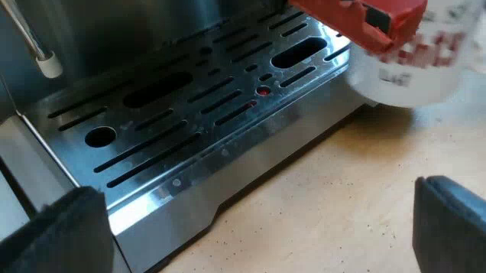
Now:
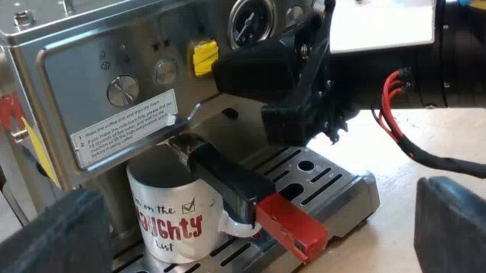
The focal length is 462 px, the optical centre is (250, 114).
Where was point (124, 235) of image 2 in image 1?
[82, 84]
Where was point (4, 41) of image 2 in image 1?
out of view
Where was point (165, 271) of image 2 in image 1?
[138, 129]
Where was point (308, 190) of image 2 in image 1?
[333, 43]
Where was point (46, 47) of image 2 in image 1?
out of view
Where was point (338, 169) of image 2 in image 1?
hidden
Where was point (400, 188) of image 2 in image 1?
hidden
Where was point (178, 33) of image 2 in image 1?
out of view
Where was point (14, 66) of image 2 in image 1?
out of view
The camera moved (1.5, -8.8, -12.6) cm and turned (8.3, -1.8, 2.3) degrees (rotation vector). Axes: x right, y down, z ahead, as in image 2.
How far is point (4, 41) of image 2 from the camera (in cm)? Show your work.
In image 1: out of view, so can't triangulate
Depth ~ 22.4 cm
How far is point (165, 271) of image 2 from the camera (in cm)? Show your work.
In image 1: (138, 129)
Lens distortion: small
Without the rotation = (138, 129) rotated by (-8.3, 1.8, -2.3) degrees = (154, 201)
Shift in y = 201 - 271 = -70 px
Pixels from centre = 201 - 114 = 87 px
Depth = (focal length * move down - pixels from centre * move ahead) / shift = (462 * (-8.8) - 87 * (-12.6)) / (-70) = (-4065.6 - (-1096.2)) / (-70) = -2969.4 / (-70) = 42.4 cm
